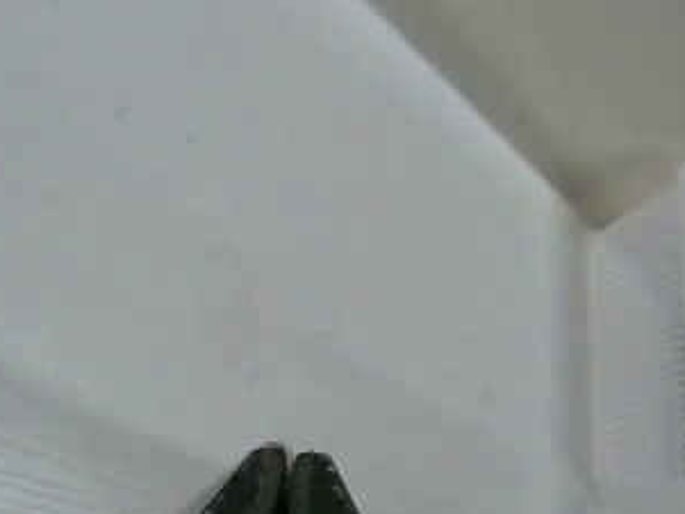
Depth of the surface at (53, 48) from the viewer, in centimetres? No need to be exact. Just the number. 42
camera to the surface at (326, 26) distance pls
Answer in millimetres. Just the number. 607
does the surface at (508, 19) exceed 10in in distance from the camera Yes.
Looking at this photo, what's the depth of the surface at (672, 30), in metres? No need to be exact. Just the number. 0.68
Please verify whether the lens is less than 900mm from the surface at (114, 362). Yes.
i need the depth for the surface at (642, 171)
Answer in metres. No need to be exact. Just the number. 0.83
